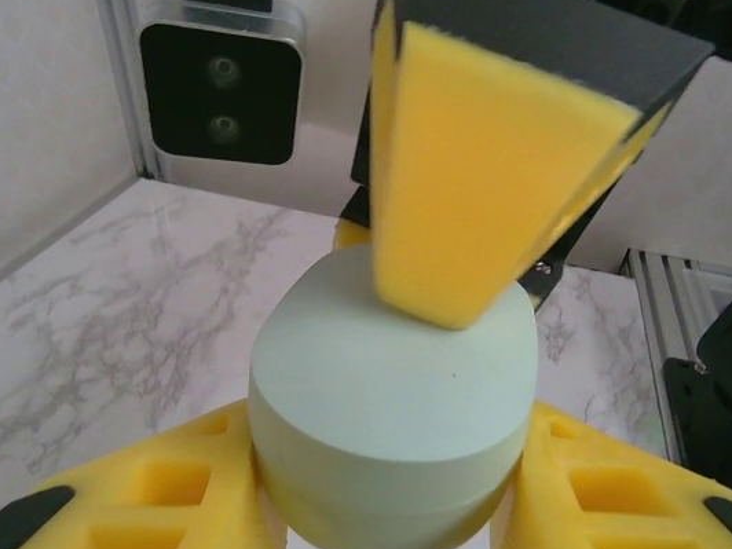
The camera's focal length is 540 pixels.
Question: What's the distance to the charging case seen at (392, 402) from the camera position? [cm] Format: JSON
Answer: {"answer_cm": 6.3}

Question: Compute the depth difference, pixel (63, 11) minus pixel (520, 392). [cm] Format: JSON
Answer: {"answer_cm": 57.9}

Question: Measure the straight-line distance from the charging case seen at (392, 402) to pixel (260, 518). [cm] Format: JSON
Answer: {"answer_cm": 2.4}

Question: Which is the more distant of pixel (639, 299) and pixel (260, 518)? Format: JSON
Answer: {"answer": "pixel (639, 299)"}

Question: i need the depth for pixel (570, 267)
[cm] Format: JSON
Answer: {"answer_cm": 68.2}

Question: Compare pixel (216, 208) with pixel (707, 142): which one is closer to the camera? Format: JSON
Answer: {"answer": "pixel (707, 142)"}

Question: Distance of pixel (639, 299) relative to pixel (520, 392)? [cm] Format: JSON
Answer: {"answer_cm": 64.9}

